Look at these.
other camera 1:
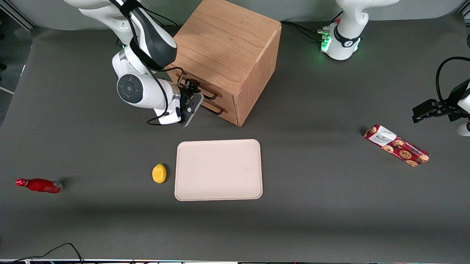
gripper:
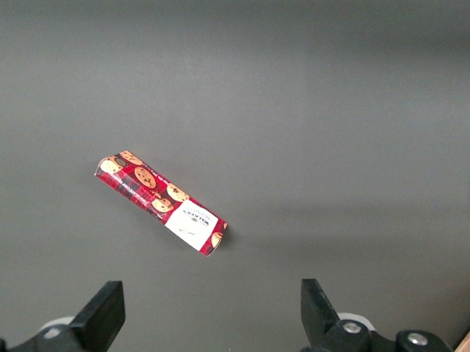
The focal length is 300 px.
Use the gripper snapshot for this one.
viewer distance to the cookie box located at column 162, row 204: 0.492 m
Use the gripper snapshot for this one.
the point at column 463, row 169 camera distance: 0.550 m
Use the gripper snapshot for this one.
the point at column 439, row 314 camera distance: 0.596 m
